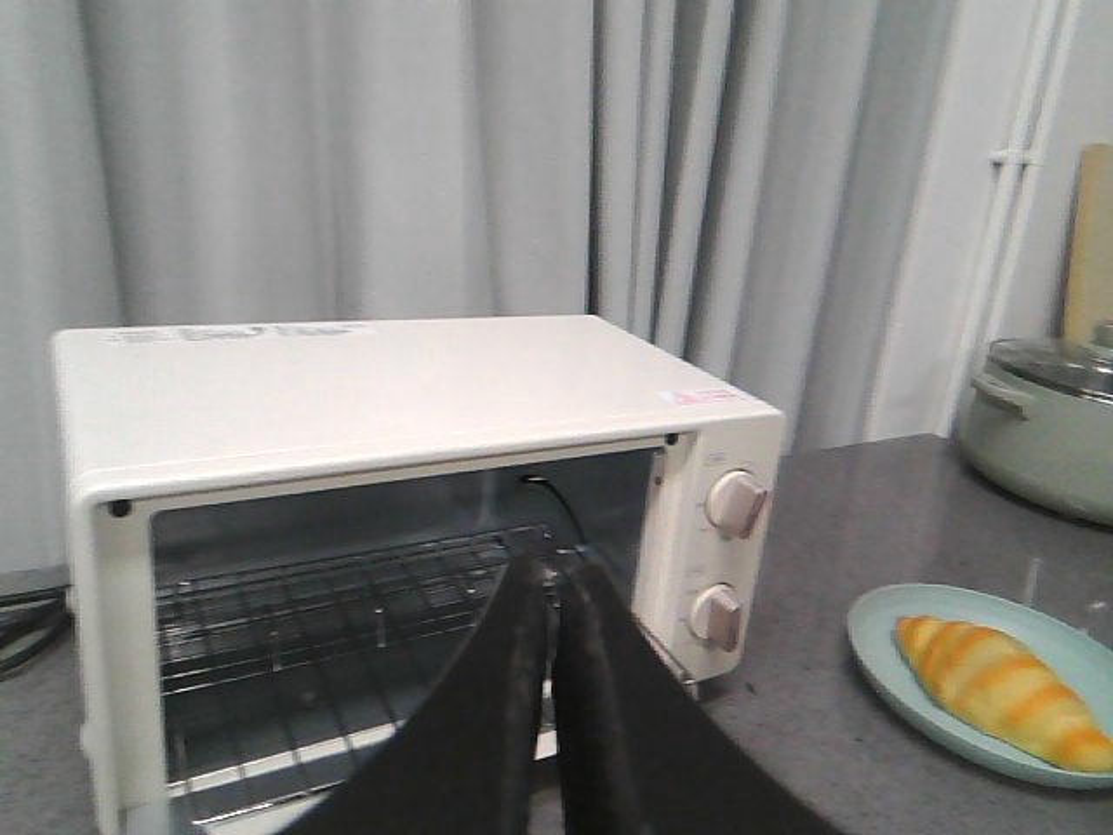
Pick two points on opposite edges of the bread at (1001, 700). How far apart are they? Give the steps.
Physical span ≈ 5.9 cm
Endpoints: (986, 732), (1027, 649)
Apparent span = √((1027 - 986)² + (732 - 649)²) = 93 px
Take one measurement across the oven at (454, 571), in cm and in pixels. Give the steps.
Physical span ≈ 34.5 cm
Endpoints: (73, 584), (759, 561)
Apparent span = √((759 - 73)² + (584 - 561)²) = 686 px
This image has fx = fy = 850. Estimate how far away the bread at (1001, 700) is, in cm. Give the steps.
Distance from the camera = focal length · physical span / apparent span = 850 · 5.9 / 93 = 53.9 cm
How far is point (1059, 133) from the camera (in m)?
0.972
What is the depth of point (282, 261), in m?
0.637
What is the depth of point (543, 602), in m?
0.098
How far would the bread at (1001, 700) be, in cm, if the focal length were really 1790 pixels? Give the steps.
Distance from the camera = focal length · physical span / apparent span = 1790 · 5.9 / 93 = 113.6 cm
